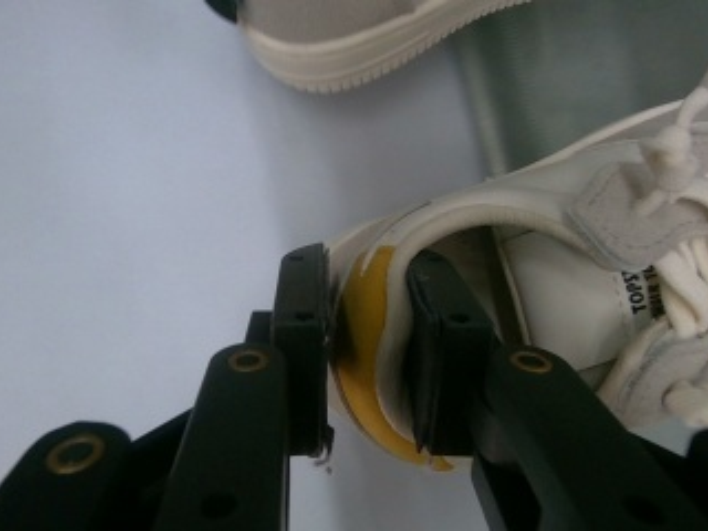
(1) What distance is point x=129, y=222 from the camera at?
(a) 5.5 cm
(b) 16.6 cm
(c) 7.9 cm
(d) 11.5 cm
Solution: (b) 16.6 cm
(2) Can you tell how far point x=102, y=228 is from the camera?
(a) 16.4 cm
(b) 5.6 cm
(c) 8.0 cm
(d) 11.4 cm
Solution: (a) 16.4 cm
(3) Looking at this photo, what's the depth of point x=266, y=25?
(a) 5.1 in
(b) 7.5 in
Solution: (a) 5.1 in
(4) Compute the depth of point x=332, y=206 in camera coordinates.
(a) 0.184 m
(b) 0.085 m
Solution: (a) 0.184 m
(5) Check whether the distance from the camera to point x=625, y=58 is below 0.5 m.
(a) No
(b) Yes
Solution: (b) Yes
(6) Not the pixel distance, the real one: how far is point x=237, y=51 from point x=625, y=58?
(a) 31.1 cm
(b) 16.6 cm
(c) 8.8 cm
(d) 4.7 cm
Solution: (b) 16.6 cm
